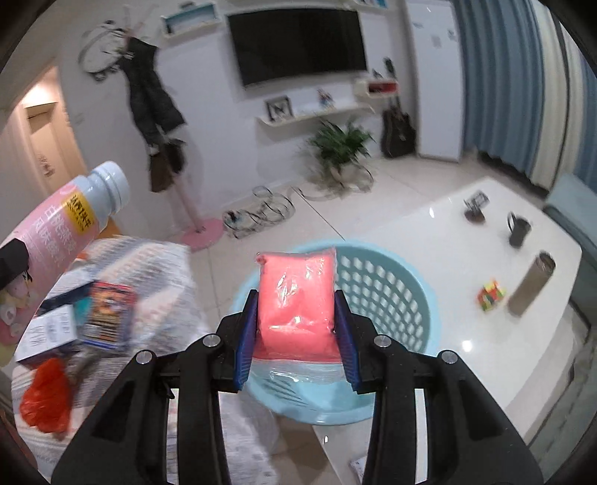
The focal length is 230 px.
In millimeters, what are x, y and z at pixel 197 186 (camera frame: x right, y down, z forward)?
(-773, -430, 1617)

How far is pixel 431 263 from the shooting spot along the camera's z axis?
0.585 m

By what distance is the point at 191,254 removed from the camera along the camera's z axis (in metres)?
1.466

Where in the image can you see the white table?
[485,239]

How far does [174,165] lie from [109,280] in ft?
3.922

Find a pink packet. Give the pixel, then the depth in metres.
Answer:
[297, 295], 0.105 metres

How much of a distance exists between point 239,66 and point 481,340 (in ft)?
6.021

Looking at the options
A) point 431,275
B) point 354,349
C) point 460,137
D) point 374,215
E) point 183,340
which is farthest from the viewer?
point 460,137

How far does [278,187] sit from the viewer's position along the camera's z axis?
1.893 metres

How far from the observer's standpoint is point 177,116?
102.4 centimetres

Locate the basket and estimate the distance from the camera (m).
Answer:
(392,299), 0.340 m

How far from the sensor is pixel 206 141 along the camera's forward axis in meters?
1.457

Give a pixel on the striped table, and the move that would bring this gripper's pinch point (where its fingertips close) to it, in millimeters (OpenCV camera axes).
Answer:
[157,269], offset (-194, 0, 142)

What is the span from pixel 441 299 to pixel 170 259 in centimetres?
59.9

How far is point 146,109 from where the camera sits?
2.774 ft

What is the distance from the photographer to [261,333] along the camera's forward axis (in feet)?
0.318

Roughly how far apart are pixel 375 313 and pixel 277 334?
349 mm

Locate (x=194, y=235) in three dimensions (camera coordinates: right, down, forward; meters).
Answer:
(-0.765, -0.049, 1.584)

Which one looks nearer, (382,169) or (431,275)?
(431,275)

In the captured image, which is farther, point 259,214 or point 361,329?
point 259,214

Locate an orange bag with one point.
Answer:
(45, 399)

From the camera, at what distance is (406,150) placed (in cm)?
202.2
